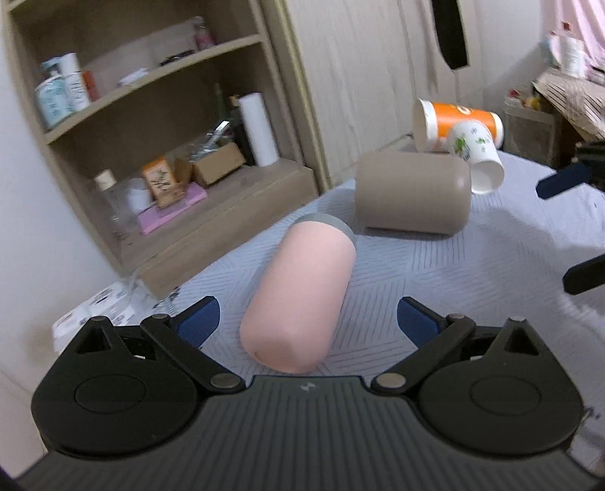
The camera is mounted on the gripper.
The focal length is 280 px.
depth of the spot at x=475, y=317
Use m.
Approximately 0.181 m.
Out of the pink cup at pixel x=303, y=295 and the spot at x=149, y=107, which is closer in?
The pink cup at pixel x=303, y=295.
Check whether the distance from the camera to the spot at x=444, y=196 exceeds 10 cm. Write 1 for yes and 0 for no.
1
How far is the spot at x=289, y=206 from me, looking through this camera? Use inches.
Approximately 25.7 in.
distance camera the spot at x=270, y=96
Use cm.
Approximately 58.4 cm.
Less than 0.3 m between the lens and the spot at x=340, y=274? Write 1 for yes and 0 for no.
1
